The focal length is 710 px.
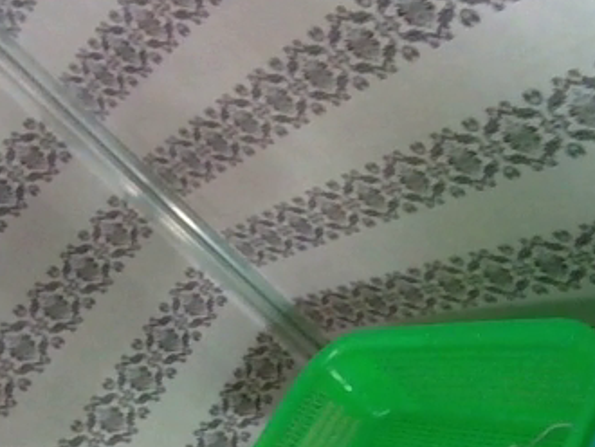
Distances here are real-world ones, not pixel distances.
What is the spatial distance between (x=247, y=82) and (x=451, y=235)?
0.245 meters

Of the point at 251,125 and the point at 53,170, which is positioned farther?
the point at 53,170

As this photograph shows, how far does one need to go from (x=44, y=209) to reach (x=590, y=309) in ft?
1.941

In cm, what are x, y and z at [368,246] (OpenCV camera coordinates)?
(7.6, 2.5, 77.6)

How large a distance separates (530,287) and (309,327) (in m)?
0.340

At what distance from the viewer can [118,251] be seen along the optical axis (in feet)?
2.804

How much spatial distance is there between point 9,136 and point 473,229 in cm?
52.5

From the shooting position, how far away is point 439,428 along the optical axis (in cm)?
70.5

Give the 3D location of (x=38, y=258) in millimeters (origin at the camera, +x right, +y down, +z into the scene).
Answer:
(-298, 40, 794)

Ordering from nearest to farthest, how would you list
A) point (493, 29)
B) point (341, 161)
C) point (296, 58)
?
point (493, 29)
point (296, 58)
point (341, 161)

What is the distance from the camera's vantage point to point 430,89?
23.13 inches

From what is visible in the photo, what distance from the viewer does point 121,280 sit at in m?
0.848

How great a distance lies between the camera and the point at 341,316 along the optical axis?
0.909 m

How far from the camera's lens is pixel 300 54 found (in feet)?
2.054

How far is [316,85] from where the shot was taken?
64.2 cm

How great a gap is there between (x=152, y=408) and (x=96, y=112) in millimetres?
361

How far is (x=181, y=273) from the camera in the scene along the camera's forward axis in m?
0.899

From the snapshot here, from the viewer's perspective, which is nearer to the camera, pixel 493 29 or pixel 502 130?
pixel 493 29

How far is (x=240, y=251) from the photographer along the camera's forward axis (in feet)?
2.999

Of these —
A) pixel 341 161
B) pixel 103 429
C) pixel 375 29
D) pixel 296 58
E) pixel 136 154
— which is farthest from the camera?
pixel 136 154

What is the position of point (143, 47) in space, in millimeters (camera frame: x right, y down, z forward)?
(-156, -177, 714)

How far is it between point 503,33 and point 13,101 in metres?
0.564

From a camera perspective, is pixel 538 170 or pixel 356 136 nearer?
pixel 538 170
